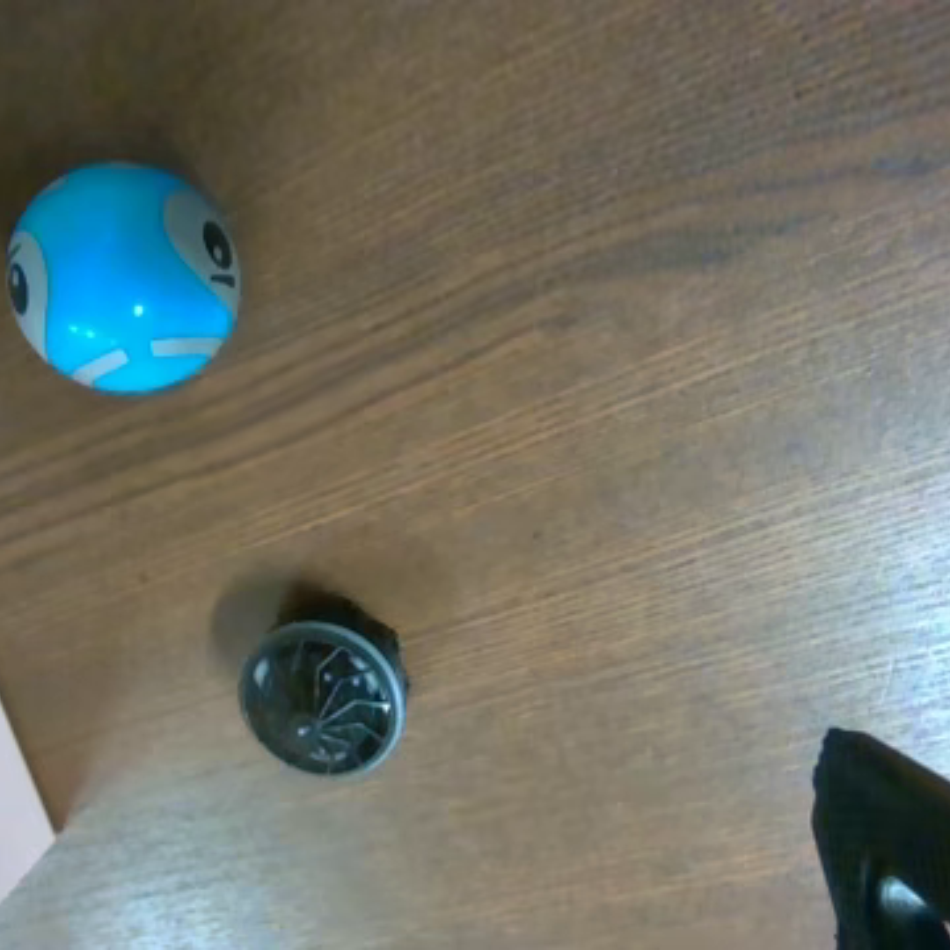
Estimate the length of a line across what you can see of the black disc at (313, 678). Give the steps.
Actual span ≈ 5.1 cm
Edge pixels: (259, 640), (397, 738)
Apparent span = sqrt((397 - 259)^2 + (738 - 640)^2) = 169 px
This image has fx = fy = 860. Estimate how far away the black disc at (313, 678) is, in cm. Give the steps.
Depth = focal length * actual span / apparent span = 860 * 5.1 / 169 = 26.0 cm
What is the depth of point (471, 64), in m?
0.230
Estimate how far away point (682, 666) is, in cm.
25.8
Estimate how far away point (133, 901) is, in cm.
32.8
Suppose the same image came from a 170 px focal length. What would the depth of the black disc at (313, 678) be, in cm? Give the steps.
Depth = focal length * actual span / apparent span = 170 * 5.1 / 169 = 5.1 cm
